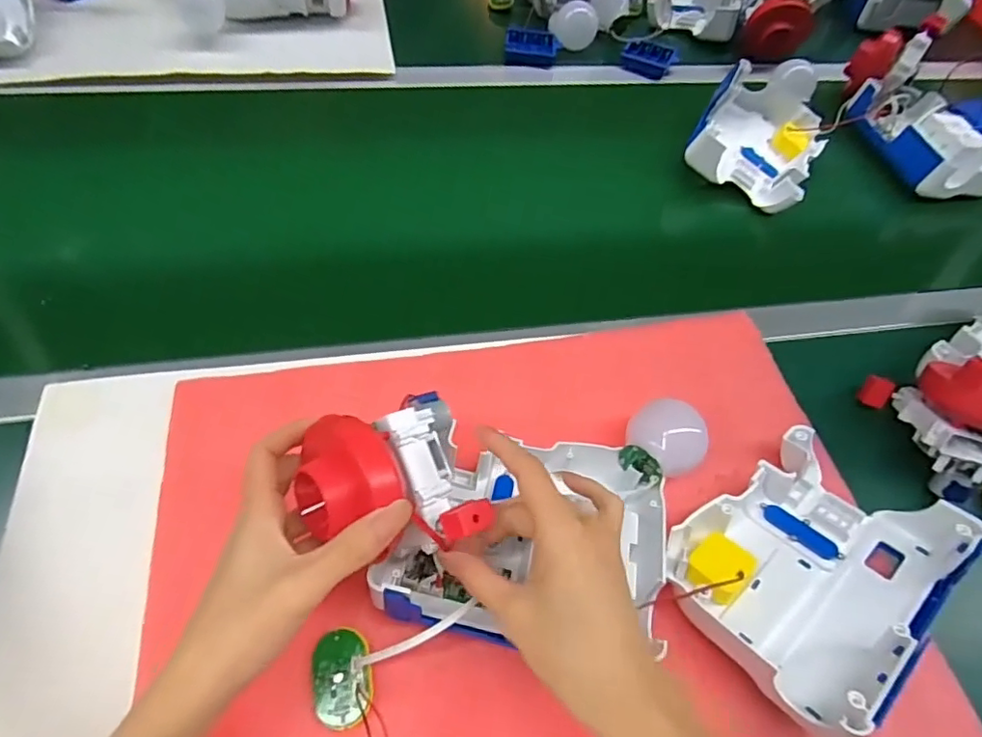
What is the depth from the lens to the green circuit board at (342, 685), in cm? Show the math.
Edges: (339, 628), (344, 730)
Actual size across the view ≈ 6.2 cm
Size in pixels = sqrt((344 - 339)^2 + (730 - 628)^2) = 102 px
Focal length ≈ 560 px
Depth = focal length * actual size / size in pixels = 560 * 6.2 / 102 = 34.0 cm
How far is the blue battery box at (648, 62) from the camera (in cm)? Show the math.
Edges: (623, 49), (675, 62)
Actual size across the view ≈ 7.6 cm
Size in pixels = sqrt((675 - 623)^2 + (62 - 49)^2) = 54 px
Depth = focal length * actual size / size in pixels = 560 * 7.6 / 54 = 78.8 cm
